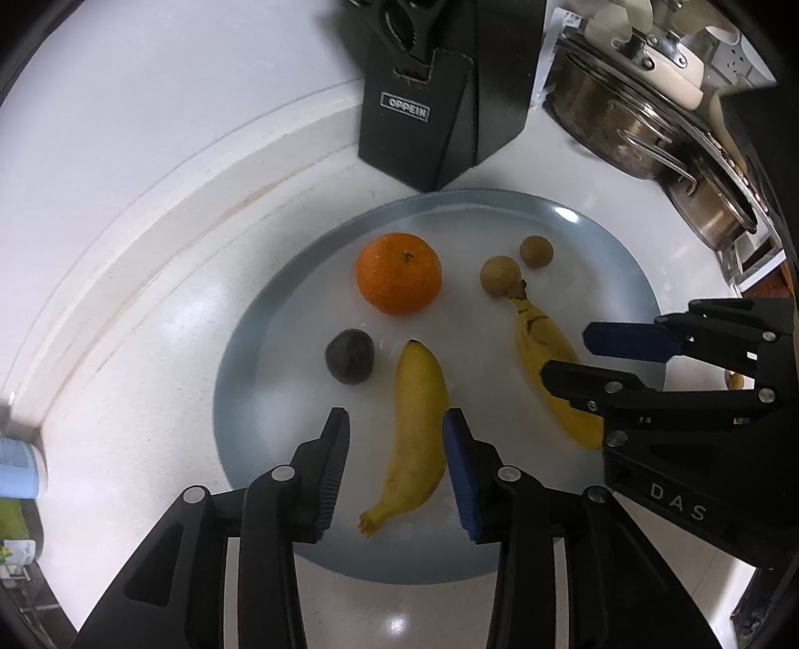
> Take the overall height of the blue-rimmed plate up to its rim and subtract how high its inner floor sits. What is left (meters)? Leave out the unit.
0.02
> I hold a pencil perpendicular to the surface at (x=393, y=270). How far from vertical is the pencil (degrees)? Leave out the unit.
26
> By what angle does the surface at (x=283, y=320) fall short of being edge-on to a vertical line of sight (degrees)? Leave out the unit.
58
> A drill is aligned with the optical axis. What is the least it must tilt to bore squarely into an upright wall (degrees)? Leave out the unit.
67
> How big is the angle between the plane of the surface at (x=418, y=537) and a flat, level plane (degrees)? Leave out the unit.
20
